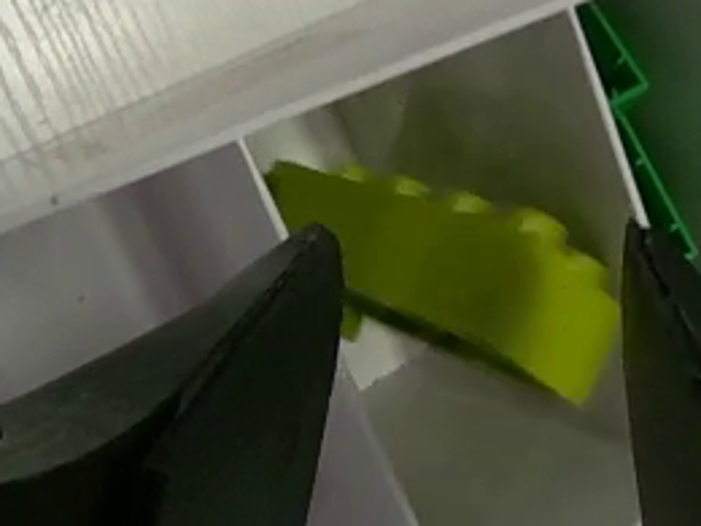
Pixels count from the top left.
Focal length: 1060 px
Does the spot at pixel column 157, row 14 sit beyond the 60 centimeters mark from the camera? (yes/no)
No.
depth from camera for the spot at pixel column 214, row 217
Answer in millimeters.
It's roughly 181 millimeters from the lens.
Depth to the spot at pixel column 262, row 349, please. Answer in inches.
Maybe 4.3 inches.
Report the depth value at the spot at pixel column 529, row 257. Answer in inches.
It's roughly 6.9 inches from the lens.
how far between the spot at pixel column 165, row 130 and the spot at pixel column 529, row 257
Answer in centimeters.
Straight line: 6.7 centimeters.
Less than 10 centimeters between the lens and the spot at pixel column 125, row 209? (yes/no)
No.
